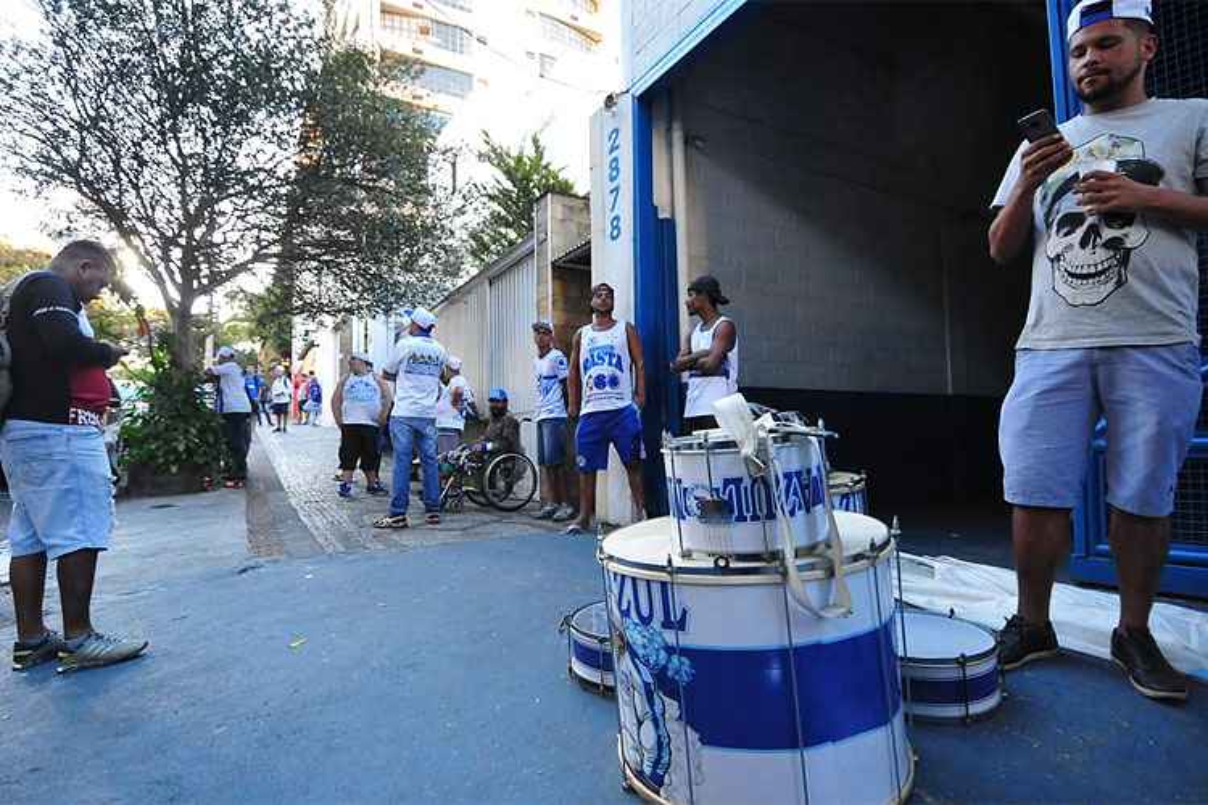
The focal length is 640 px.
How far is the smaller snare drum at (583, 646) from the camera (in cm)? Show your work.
Edges: (587, 603), (603, 692)
Physical size ≈ 29.3 cm
Size in the image = √((603 − 587)² + (692 − 603)²) = 90 px
Distance = focal length × physical size / size in the image = 640 × 29.3 / 90 = 208.4 cm
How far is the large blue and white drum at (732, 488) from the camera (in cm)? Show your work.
Edges: (667, 493), (828, 493)
Physical size ≈ 32.2 cm
Size in the image = 828 − 667 = 161 px
Distance = focal length × physical size / size in the image = 640 × 32.2 / 161 = 128.0 cm
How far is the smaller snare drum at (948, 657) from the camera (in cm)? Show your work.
Edges: (948, 615), (948, 719)
Physical size ≈ 28.4 cm
Size in the image = 719 − 615 = 104 px
Distance = focal length × physical size / size in the image = 640 × 28.4 / 104 = 174.8 cm
